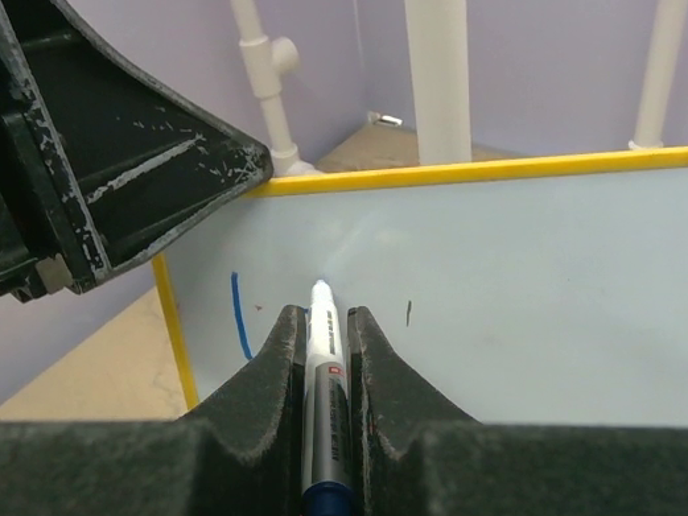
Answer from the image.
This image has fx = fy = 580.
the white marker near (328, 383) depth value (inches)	4.4
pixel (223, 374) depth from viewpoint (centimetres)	24.5
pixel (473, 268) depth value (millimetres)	215
